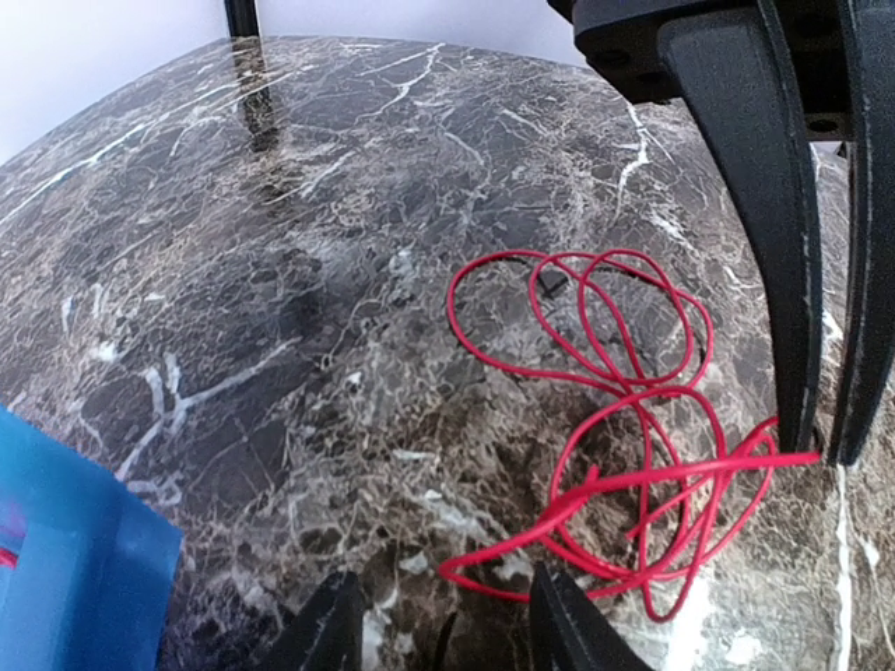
1. Should the end effector go left or right so it's aligned with the smooth-walled blue plastic bin at (86, 594)?
Options: right | left
left
2. Depth estimate for the smooth-walled blue plastic bin at (86, 594), please.
Options: 5.4 cm | 2.8 cm
5.4 cm
